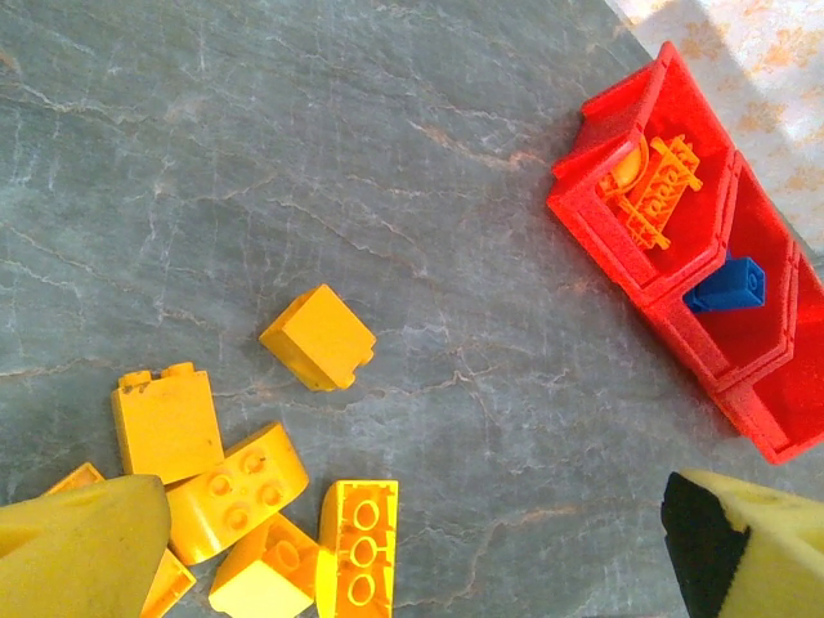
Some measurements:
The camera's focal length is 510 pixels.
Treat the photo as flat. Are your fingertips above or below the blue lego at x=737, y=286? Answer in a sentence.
In the photo, the fingertips are below the blue lego at x=737, y=286.
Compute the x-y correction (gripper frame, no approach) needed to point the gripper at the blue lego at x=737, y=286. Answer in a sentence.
To line the gripper up with the blue lego at x=737, y=286 in its own frame, it should move 27 cm to the right and 9 cm down.
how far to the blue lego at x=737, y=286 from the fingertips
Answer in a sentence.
Measured at the fingertips, my distance to the blue lego at x=737, y=286 is 42 cm.
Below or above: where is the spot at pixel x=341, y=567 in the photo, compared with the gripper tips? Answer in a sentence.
In the photo, the spot at pixel x=341, y=567 is below the gripper tips.
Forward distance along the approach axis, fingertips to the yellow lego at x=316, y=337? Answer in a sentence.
Looking down the gripper's axis, the fingertips are behind the yellow lego at x=316, y=337 by 13 cm.
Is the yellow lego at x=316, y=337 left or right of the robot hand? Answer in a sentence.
To line up with the yellow lego at x=316, y=337, the gripper must shift left.
